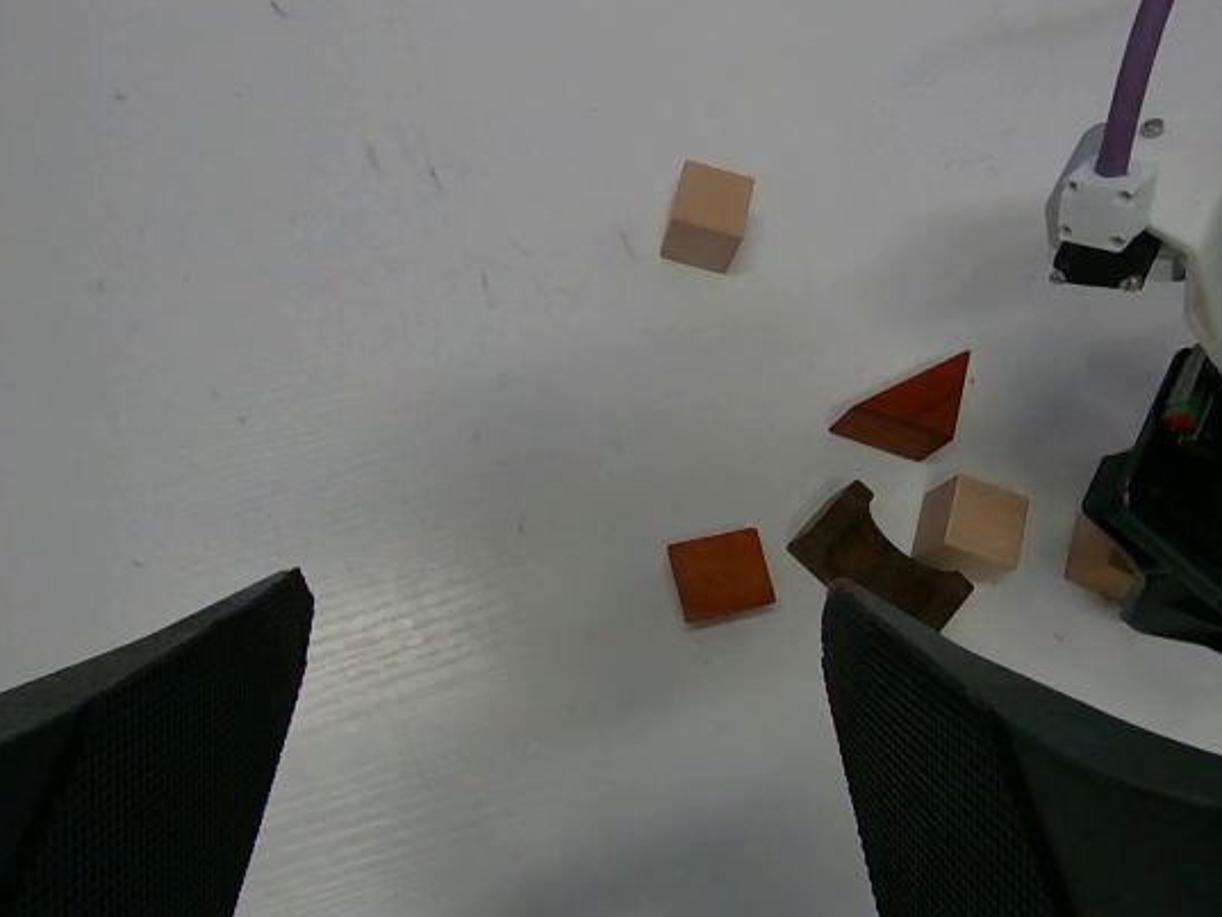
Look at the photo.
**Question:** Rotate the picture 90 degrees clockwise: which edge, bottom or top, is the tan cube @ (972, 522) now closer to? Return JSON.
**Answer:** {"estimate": "bottom"}

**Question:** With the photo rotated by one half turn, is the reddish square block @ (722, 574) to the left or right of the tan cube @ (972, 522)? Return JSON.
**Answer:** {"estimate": "right"}

